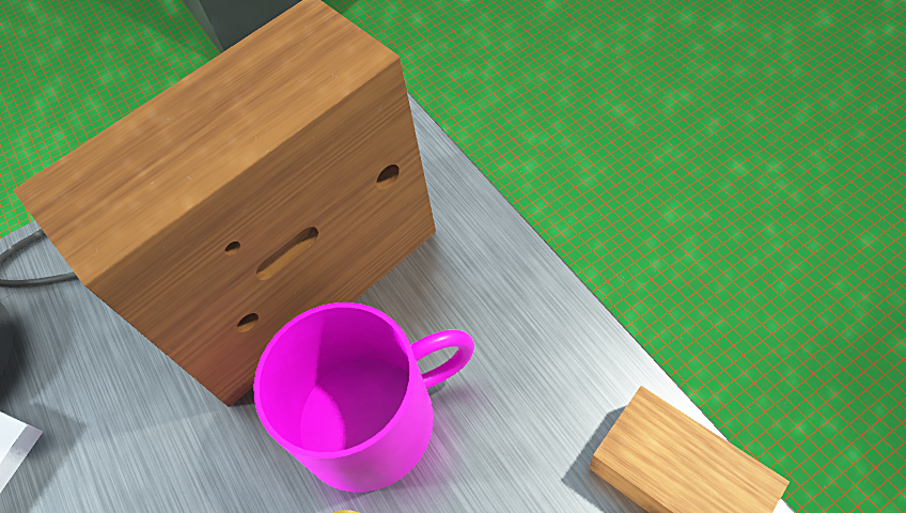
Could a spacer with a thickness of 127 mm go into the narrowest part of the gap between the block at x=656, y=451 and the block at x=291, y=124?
yes

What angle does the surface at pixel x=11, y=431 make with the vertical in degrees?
about 90°

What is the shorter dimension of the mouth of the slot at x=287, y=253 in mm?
about 17 mm

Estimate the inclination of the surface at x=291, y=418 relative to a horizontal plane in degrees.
about 90°

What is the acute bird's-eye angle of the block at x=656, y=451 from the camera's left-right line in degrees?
about 39°

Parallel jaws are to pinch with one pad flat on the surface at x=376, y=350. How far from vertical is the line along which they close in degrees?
about 90°

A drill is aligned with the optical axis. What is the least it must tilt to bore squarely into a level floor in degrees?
about 31°

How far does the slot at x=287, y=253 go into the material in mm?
about 7 mm

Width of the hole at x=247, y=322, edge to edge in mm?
about 15 mm

